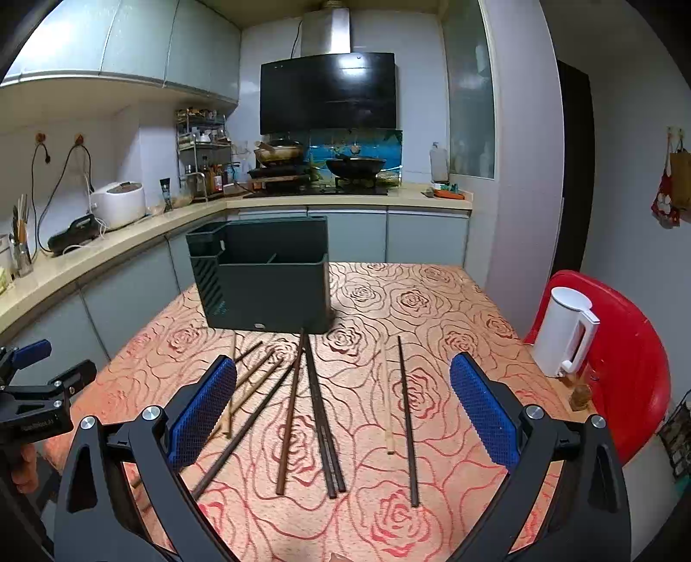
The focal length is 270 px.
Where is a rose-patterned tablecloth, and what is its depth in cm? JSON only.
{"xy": [432, 302], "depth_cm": 47.5}
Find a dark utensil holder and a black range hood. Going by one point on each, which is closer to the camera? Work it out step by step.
Dark utensil holder: at (268, 289), depth ≈ 36.8 cm
Black range hood: at (327, 93), depth ≈ 129.5 cm
Depths: 36.8 < 129.5
Closer to the camera: dark utensil holder
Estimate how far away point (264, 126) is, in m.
1.422
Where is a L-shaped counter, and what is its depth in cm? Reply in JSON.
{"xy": [130, 242], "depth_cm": 64.7}
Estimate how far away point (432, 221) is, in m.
1.132
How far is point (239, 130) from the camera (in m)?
1.548
